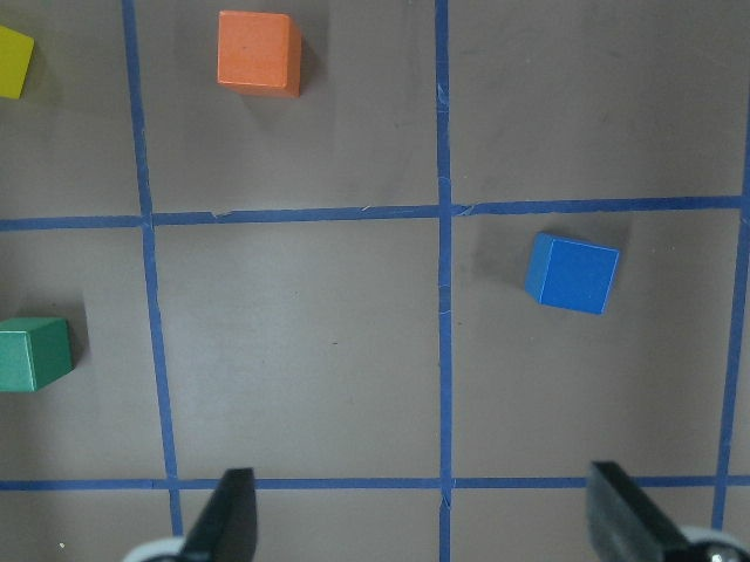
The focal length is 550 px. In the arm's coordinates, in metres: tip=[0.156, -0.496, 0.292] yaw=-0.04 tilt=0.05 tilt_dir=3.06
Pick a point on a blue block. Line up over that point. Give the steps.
Blue block: at (573, 273)
Going straight down, the gripper lands at: (409, 311)
Gap right in the image ≈ 0.119 m
Gap up in the image ≈ 0.035 m
Image right, in the arm's axes = (cos(yaw), sin(yaw)) = (cos(-0.04), sin(-0.04)) = (0.999, -0.040)
Image up, in the arm's axes = (-sin(yaw), cos(yaw)) = (0.040, 0.999)
Move = gap right × image right + gap up × image up = 0.119 × (0.999, -0.040) + 0.035 × (0.040, 0.999) = (0.120, 0.030) m
Target = tip + move = (0.156, -0.496) + (0.120, 0.030) = (0.276, -0.466) m
Distance to move = √(0.120² + 0.030²) = 0.124 m
Lined up before the move (within 0.02 m)? 0.124 ≥ 0.02, so no
